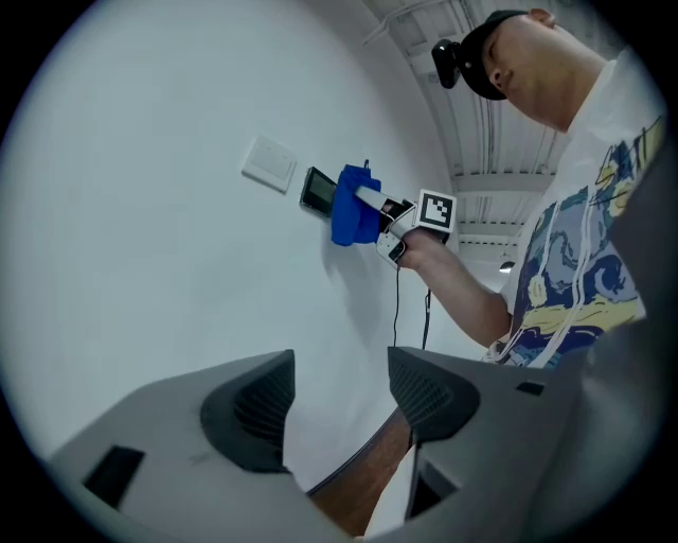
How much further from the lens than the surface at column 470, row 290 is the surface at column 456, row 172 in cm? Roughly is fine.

140 cm

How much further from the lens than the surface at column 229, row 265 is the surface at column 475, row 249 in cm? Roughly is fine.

256 cm

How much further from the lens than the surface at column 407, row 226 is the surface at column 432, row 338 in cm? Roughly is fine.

111 cm

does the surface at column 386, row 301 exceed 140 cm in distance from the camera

No

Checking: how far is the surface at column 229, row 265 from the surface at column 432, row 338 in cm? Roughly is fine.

171 cm

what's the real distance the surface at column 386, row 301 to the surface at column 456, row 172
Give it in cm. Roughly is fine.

223 cm

